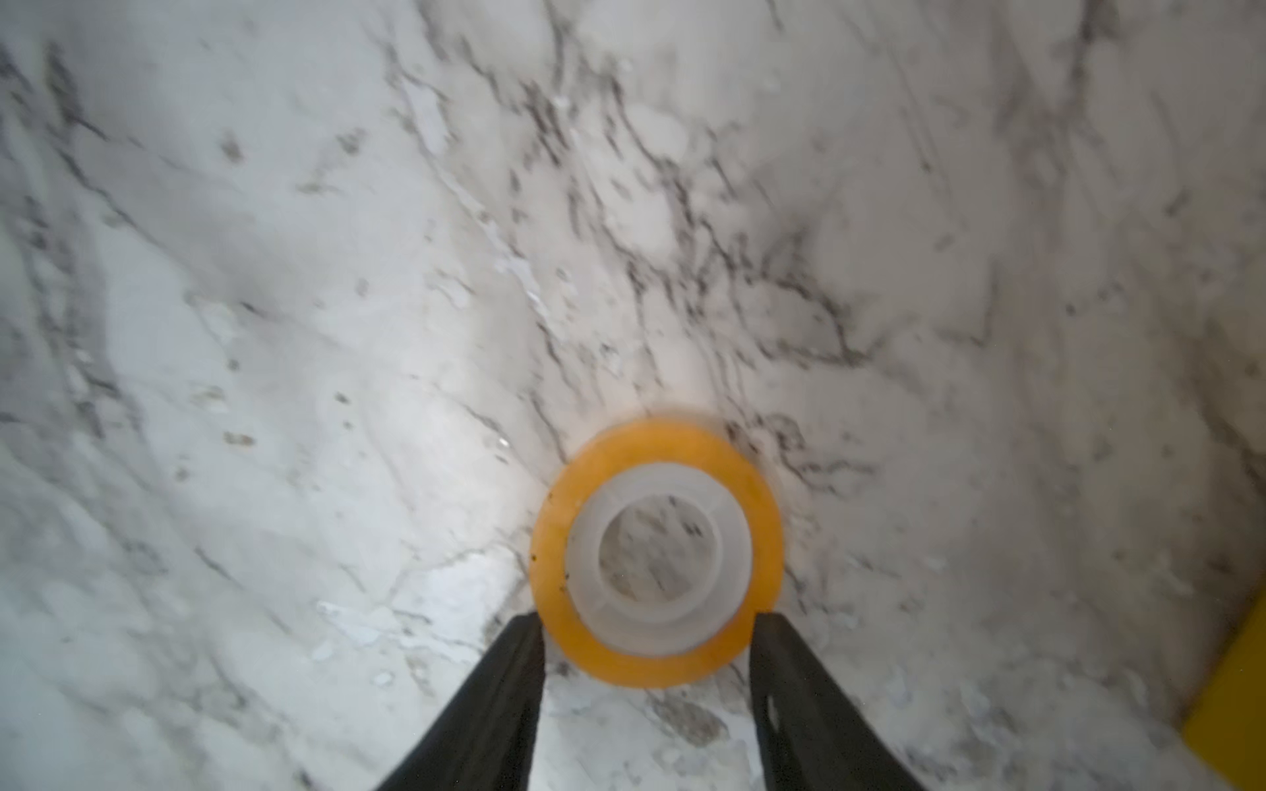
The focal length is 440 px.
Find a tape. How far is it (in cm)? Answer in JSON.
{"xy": [648, 649], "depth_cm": 10.0}
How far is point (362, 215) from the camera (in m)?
0.089
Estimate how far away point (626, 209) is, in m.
0.091
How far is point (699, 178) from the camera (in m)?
0.091
